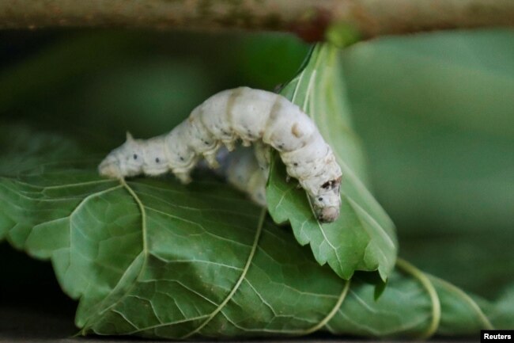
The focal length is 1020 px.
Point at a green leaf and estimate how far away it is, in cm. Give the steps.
Location: (358, 204)
Endpoints: (314, 49), (352, 274)
Span in the image = sqrt((352 - 314)^2 + (274 - 49)^2) = 228 px
Physical span: about 4.9 cm
Distance = focal length * physical span / span in the image = 1020 * 4.9 / 228 = 21.9 cm
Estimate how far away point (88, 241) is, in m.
0.208
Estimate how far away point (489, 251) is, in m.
0.283
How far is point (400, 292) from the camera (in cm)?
23.7
